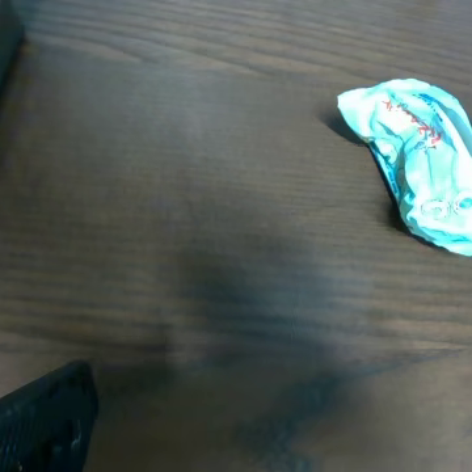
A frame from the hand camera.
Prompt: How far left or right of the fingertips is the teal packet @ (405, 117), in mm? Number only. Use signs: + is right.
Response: +60

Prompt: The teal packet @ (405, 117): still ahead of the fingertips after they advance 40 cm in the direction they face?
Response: no

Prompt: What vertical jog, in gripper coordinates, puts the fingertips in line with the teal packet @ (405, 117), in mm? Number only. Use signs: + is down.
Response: -30

